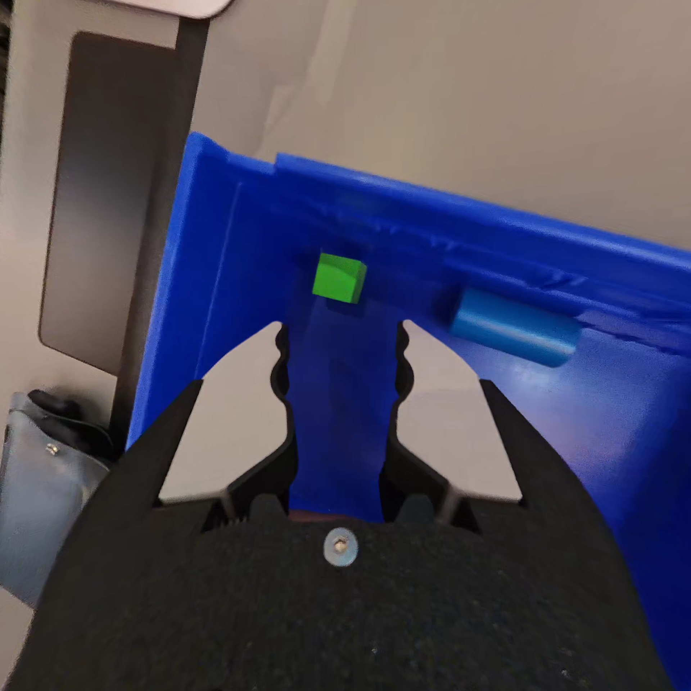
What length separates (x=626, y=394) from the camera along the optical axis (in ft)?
0.560

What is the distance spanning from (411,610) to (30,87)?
0.414 m

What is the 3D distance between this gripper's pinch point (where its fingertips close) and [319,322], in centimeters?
6.5

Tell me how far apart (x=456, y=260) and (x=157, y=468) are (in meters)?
0.133

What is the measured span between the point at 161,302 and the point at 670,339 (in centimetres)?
23.2

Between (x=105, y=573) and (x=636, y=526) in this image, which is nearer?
(x=105, y=573)

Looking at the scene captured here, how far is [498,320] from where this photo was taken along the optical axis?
153 mm

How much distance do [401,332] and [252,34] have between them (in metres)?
0.233

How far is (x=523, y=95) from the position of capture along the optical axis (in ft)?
0.545

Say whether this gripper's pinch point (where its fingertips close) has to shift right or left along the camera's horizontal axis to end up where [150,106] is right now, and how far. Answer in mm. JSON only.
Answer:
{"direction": "left", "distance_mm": 144}

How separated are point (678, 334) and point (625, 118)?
121mm

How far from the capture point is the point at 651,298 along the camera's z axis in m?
0.103

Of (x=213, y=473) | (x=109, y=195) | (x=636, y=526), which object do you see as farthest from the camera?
(x=109, y=195)

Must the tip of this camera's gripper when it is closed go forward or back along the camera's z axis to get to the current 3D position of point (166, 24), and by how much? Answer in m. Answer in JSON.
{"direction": "forward", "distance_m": 0.063}

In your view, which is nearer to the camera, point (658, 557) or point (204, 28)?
point (658, 557)

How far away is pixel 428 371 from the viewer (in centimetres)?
9.4

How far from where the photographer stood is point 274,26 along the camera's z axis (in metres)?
0.191

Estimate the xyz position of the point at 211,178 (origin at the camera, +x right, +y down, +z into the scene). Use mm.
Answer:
(-52, -65, 113)

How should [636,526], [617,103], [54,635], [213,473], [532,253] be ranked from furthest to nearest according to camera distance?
[636,526] → [617,103] → [532,253] → [213,473] → [54,635]

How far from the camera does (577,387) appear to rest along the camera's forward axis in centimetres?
17.6

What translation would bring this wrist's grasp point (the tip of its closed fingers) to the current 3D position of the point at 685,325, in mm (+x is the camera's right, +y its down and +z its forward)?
(137, 2, -28)

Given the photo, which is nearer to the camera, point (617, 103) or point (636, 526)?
point (617, 103)

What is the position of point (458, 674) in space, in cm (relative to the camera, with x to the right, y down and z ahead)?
(1.4, 4.2, 3.7)

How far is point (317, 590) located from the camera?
0.145ft

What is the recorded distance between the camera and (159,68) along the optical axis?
21.2cm

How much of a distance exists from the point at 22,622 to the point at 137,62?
60.0 centimetres

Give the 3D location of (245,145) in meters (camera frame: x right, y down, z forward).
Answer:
(-0.070, -0.141, 0.205)
